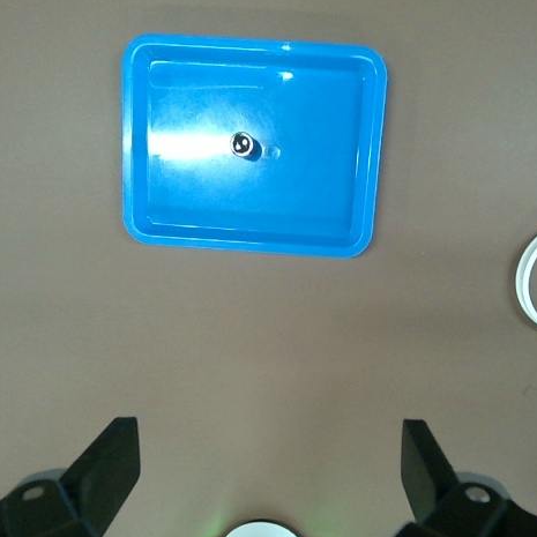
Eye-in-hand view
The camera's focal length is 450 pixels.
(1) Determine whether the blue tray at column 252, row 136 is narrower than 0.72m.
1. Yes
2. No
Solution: 1.
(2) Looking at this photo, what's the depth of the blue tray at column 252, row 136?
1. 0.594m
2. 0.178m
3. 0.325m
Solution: 1.
